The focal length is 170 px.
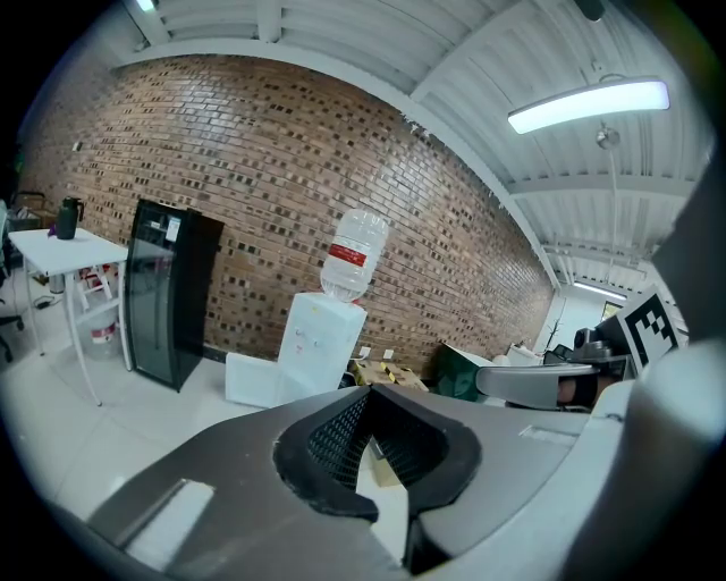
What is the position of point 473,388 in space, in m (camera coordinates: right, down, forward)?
(0.990, 0.875, 1.271)

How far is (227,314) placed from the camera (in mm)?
1010

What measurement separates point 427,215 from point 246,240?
1351mm

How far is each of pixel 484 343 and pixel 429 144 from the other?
2482 mm

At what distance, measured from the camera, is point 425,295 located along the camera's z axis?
4.885 feet

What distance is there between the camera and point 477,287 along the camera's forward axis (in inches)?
67.31

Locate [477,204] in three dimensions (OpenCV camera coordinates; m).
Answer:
(1.139, -0.885, 1.431)

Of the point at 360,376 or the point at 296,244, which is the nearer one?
the point at 296,244

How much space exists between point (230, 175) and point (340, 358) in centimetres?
129.9

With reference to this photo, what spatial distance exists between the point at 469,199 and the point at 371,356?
1766 millimetres

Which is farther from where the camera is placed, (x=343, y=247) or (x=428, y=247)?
(x=428, y=247)

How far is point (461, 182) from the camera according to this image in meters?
1.309

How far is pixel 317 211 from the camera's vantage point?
40.91 inches

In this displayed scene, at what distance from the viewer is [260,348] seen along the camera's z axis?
1.140 m

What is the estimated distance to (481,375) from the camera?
0.129 meters

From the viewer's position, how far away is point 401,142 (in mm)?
1060

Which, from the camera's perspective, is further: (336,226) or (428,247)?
(428,247)
